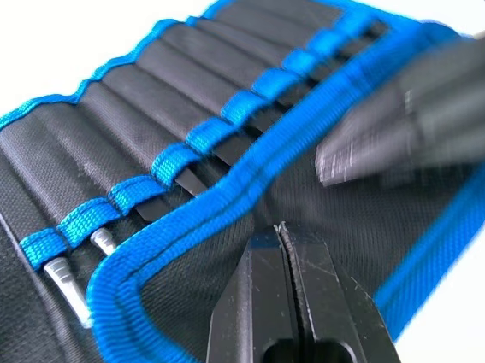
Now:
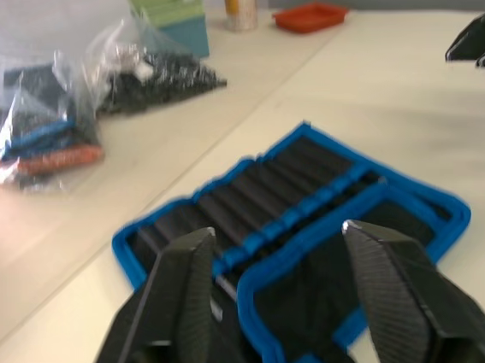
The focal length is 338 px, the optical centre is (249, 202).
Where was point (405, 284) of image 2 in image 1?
on the gripper
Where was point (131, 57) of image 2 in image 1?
out of view
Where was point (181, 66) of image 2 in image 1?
out of view
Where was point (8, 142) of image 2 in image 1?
out of view
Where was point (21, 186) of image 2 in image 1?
out of view
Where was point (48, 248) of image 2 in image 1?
out of view
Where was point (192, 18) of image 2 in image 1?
out of view
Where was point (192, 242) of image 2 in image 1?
on the gripper
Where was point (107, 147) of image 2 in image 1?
out of view
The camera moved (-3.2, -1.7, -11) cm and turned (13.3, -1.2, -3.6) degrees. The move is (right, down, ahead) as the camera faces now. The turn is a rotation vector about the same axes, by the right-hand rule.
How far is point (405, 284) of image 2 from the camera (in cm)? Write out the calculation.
Match in image 1: it moves with the camera, so can't triangulate
Depth: about 6.5 cm
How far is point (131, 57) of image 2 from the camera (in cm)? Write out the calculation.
Match in image 1: out of view, so can't triangulate
Depth: about 43.1 cm
